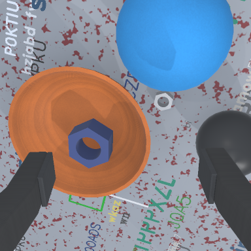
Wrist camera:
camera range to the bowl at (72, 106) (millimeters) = 255
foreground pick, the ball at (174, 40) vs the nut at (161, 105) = ball
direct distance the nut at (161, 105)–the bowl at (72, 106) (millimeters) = 71
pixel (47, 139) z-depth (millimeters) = 267
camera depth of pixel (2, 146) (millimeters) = 291
